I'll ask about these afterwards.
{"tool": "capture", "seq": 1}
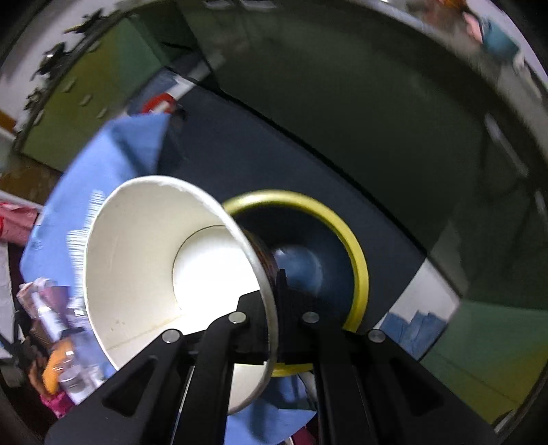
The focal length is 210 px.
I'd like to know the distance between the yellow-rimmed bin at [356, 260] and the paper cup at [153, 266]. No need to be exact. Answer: Approx. 8 inches
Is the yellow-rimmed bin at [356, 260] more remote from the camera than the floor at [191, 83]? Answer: No
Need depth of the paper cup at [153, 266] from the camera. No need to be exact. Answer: Approx. 6 inches
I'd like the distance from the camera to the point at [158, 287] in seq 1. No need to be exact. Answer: Approx. 7 inches
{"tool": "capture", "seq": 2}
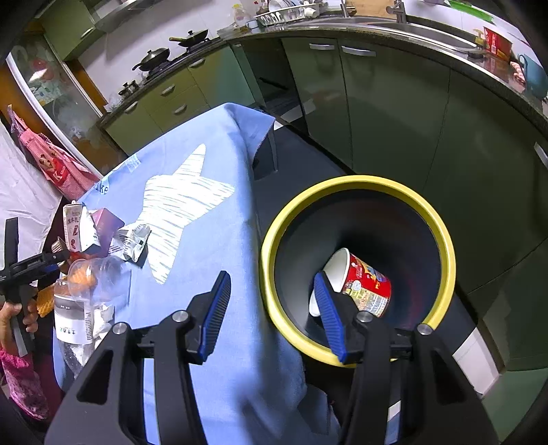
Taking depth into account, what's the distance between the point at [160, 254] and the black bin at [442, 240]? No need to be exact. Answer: Approx. 14 inches
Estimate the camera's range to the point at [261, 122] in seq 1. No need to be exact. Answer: Approx. 41 inches
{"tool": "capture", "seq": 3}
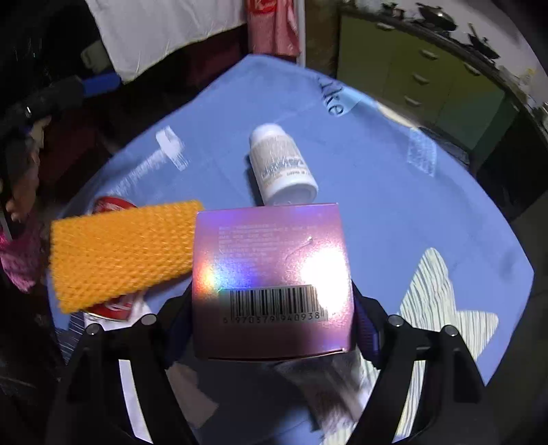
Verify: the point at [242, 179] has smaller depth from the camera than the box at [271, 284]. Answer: No
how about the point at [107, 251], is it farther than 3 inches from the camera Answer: Yes
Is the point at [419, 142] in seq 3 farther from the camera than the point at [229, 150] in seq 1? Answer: No
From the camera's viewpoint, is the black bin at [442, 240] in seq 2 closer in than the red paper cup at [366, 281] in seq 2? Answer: Yes
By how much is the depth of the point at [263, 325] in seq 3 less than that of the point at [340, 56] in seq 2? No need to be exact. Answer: 17 inches
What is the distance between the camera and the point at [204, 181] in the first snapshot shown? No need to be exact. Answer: Approx. 41 inches
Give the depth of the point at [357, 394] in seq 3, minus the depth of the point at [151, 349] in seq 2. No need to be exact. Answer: 2 inches
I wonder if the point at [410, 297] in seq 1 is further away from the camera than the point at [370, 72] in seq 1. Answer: Yes
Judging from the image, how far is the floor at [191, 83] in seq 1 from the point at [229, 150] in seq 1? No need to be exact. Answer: Approx. 30 inches
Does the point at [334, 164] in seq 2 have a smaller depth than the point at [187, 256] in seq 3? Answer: No
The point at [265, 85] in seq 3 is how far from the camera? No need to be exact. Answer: Approx. 12 inches
